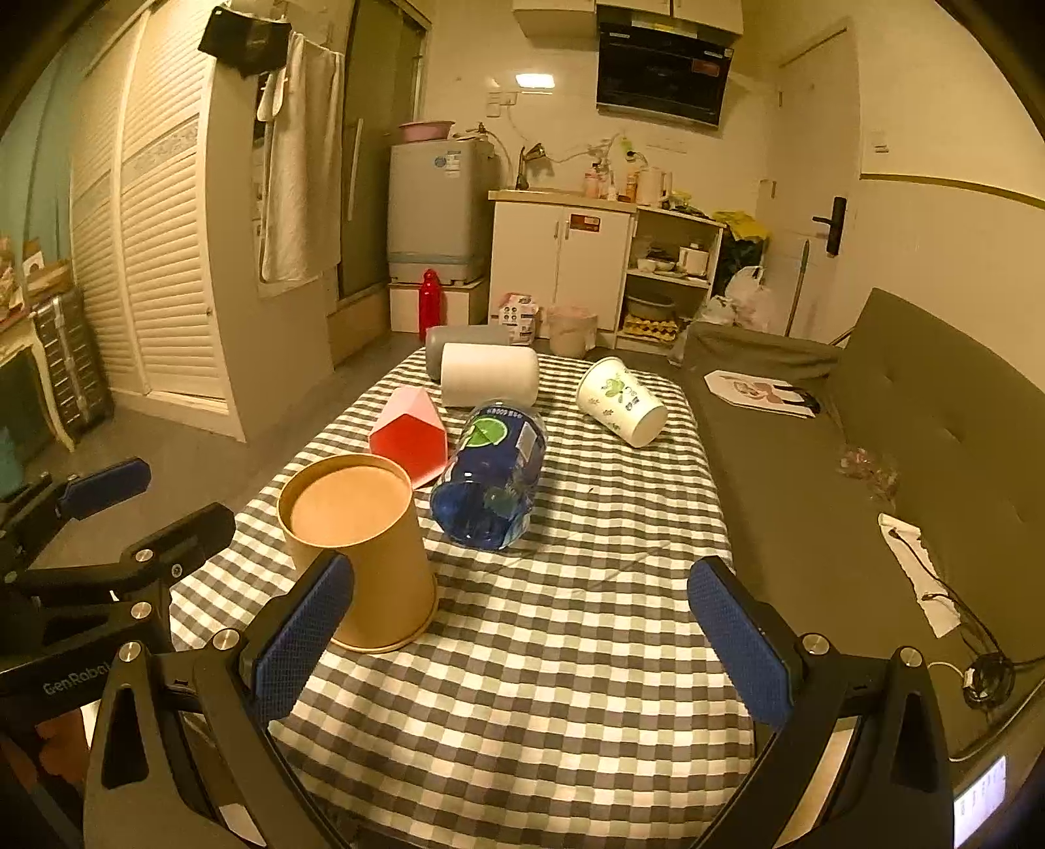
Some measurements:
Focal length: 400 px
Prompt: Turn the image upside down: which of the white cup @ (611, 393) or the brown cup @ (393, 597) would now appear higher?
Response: the brown cup

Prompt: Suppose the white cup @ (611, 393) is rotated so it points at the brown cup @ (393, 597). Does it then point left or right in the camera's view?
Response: left

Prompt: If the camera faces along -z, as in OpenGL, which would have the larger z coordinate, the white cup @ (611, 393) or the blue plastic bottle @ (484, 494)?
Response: the blue plastic bottle

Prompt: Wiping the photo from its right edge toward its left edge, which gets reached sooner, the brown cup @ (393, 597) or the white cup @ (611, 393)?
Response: the white cup

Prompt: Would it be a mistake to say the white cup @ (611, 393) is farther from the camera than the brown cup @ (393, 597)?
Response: no

